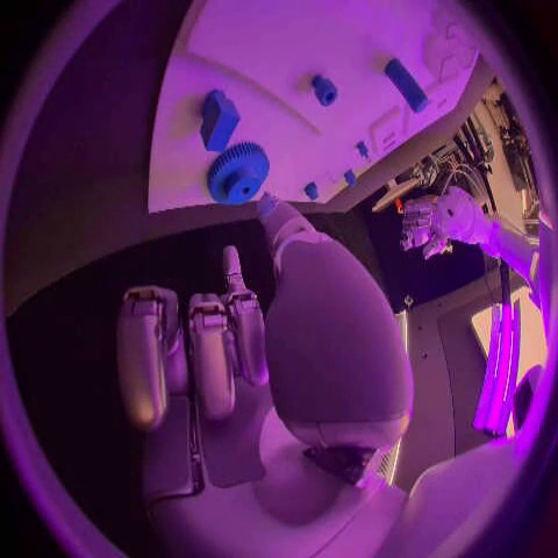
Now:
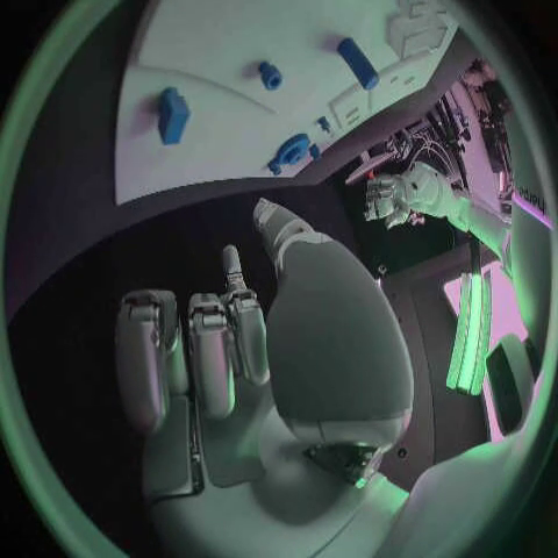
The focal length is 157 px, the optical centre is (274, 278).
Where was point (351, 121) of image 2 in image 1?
[387, 146]
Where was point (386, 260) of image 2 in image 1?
[412, 291]
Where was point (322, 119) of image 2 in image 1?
[361, 143]
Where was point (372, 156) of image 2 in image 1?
[399, 182]
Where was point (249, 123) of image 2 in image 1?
[293, 141]
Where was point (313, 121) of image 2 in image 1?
[352, 144]
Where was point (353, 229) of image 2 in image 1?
[379, 258]
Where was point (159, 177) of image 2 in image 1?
[197, 187]
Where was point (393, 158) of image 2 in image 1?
[420, 184]
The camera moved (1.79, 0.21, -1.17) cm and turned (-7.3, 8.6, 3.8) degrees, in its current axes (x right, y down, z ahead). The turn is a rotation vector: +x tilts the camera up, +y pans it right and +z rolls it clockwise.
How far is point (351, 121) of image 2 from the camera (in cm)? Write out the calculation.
In image 1: (387, 146)
Lens distortion: too large to triangulate
Depth by eye ≈ 21.4 cm
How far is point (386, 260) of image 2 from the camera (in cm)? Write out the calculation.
In image 1: (412, 291)
Lens distortion: too large to triangulate
Depth by eye ≈ 241.9 cm
